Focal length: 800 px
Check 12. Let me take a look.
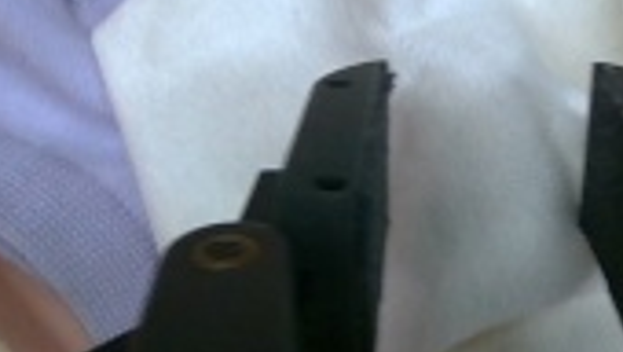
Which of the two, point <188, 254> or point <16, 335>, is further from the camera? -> Point <16, 335>
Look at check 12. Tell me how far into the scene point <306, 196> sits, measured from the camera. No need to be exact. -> Approx. 3 in
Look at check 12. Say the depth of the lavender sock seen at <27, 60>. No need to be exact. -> Approx. 6 in
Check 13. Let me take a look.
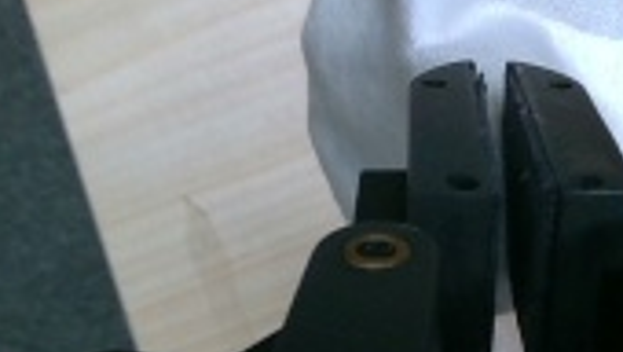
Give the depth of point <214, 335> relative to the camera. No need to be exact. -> Approx. 10 in
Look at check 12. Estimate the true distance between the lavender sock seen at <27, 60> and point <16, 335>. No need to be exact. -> Approx. 2 in
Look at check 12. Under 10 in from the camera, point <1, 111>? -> Yes
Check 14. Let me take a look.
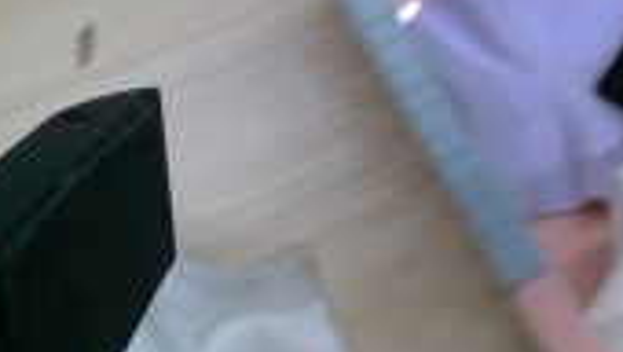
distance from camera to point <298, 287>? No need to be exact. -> Approx. 10 in
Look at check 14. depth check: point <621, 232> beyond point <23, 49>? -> No
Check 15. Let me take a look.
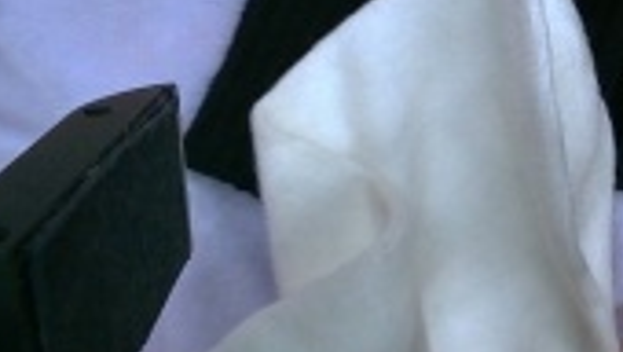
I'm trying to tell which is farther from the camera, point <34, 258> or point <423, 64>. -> Point <423, 64>
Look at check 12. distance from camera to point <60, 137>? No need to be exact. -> Approx. 6 in
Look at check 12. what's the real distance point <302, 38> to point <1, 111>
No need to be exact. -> Approx. 2 in
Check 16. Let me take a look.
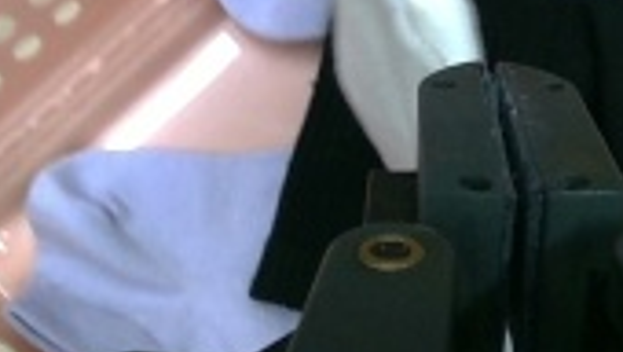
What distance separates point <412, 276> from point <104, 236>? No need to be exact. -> Approx. 7 in
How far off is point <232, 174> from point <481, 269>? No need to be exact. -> Approx. 7 in
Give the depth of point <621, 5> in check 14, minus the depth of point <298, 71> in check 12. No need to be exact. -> 5 in
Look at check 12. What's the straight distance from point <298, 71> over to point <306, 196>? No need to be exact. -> Approx. 2 in
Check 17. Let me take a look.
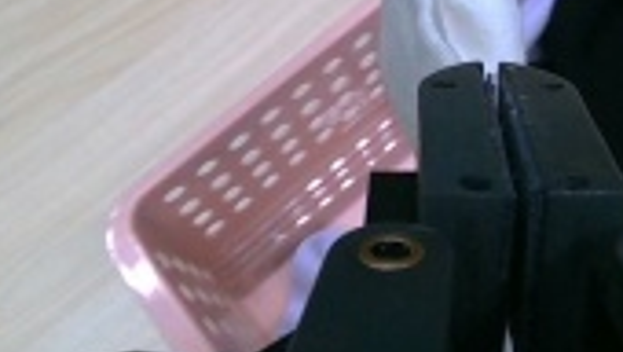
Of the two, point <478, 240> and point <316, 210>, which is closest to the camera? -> Point <478, 240>
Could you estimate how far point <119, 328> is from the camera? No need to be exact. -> Approx. 14 in
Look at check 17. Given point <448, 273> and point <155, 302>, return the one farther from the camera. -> Point <155, 302>
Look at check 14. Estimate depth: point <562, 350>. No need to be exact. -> Approx. 6 in
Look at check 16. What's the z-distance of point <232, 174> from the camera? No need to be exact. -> Approx. 10 in
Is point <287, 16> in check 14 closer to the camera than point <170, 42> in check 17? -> Yes
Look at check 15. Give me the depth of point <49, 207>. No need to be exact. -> Approx. 3 in
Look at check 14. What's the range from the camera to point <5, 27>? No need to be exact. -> Approx. 11 in
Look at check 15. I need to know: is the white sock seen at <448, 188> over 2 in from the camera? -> Yes
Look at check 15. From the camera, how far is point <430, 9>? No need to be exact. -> Approx. 5 in
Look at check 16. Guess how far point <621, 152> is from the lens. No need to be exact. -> Approx. 8 in
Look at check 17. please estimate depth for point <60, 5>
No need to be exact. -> Approx. 16 in
